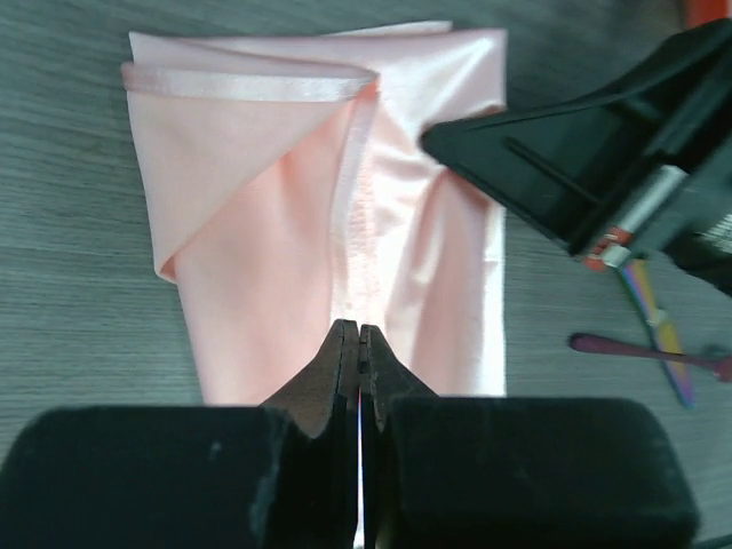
Pixel (47, 239) appears at a camera distance of 7 inches.
Of pixel (403, 46) and pixel (695, 301), the camera is farther from pixel (695, 301).
Pixel (22, 374) lies at roughly 7 inches from the camera.
Looking through the camera, pixel (165, 105) is about 6 inches away.
